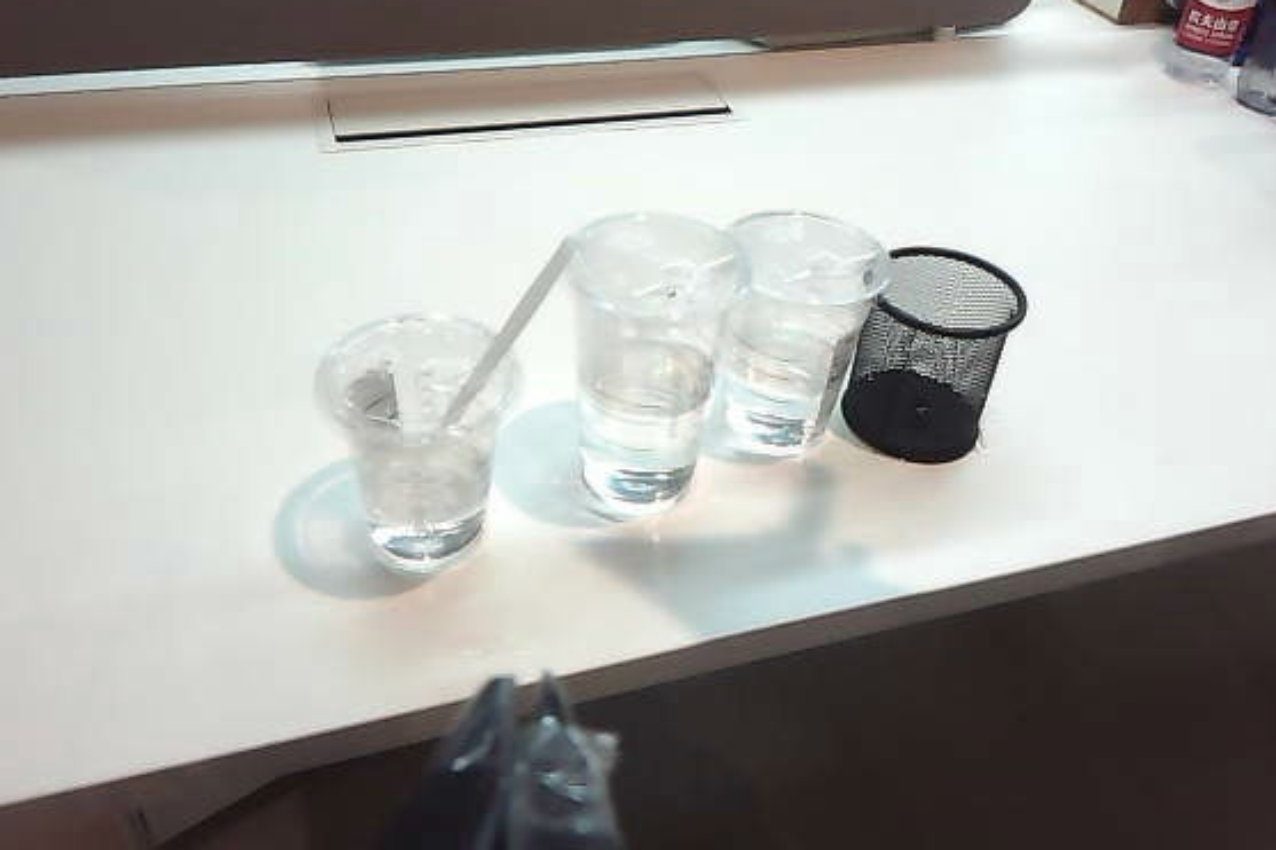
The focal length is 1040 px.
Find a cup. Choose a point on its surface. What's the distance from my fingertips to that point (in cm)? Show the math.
Where the fingertips would meet: pixel (522, 719), depth ≈ 9.5 cm
Cup: pixel (388, 381), depth ≈ 51.0 cm
Forward = object depth - fingertip depth = 51.0 - 9.5 = 41.5 cm
Right of the fingertips ≈ -10.7 cm
Down from the fingertips ≈ 0.1 cm
Total distance = √(forward² + right² + down²) = √(41.5² + (-10.7)² + 0.1²) = 42.9 cm
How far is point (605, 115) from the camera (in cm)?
99.3
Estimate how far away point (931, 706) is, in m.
1.304
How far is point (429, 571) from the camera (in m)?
0.532
